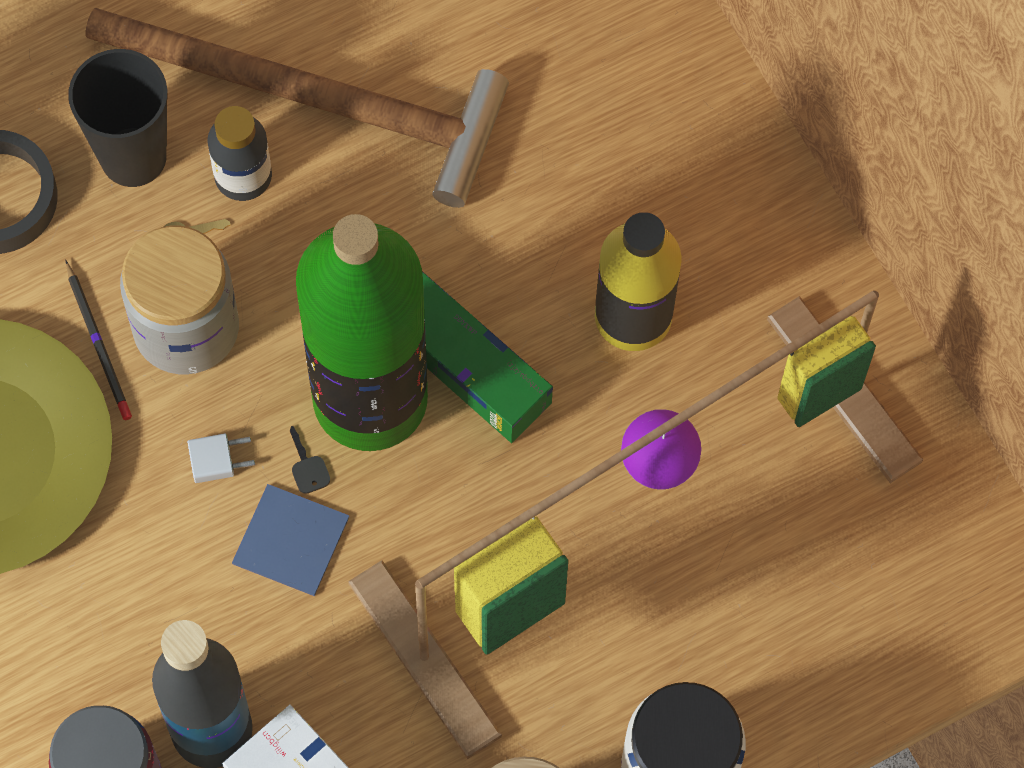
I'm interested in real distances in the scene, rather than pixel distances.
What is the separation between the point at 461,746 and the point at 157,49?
23.98 inches

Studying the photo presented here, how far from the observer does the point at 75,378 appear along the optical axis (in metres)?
2.341

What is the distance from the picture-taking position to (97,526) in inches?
91.15

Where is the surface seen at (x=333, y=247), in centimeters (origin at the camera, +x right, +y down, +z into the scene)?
(-12.0, -9.2, 208.2)

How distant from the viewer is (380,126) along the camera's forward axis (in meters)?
2.422

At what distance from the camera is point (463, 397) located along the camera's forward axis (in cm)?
234.6

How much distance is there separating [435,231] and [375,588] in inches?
11.68

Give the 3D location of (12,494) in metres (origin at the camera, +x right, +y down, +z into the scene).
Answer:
(-0.375, 0.083, 2.319)

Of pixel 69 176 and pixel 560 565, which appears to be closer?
pixel 560 565

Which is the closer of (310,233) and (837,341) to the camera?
(837,341)

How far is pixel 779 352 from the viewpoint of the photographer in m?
2.158

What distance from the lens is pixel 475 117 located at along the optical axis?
2409 mm

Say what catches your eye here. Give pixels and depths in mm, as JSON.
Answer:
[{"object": "tile", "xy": [290, 540], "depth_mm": 2308}, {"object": "pencil", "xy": [98, 344], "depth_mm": 2359}]

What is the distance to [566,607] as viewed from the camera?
90.43 inches

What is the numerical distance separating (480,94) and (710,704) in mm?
541

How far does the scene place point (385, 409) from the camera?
226.0 centimetres

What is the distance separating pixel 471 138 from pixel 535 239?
0.305 ft

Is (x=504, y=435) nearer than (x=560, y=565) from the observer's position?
No
